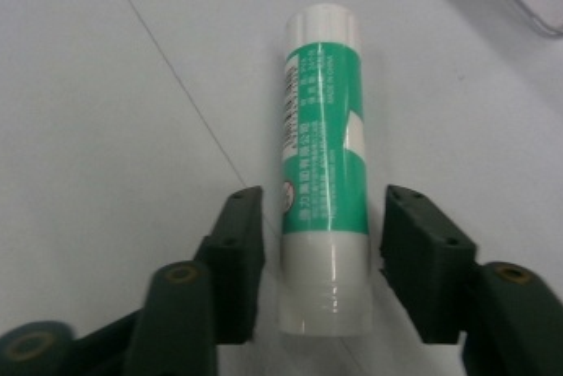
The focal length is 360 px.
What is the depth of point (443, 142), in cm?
12.4
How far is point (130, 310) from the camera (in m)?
0.11
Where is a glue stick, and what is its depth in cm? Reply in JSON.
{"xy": [324, 292], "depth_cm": 8.9}
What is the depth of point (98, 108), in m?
0.13
